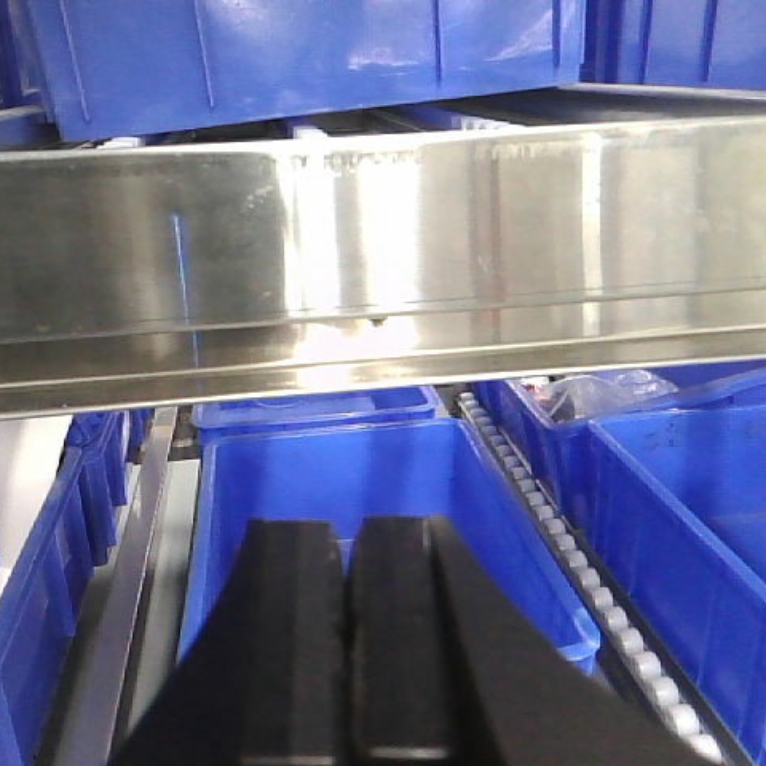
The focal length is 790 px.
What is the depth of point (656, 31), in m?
0.821
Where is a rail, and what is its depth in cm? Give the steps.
Pixel: (339, 257)
Opposite edges: (327, 144), (345, 386)
Size in pixels = √((345 − 327)² + (386 − 144)²) = 243 px
Real size ≈ 9.5 cm
Depth = focal length × real size / size in pixels = 790 × 9.5 / 243 = 30.9 cm
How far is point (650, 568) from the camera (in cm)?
84.6
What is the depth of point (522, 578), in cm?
80.0
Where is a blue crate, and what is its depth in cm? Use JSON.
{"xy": [351, 495], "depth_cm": 97.2}
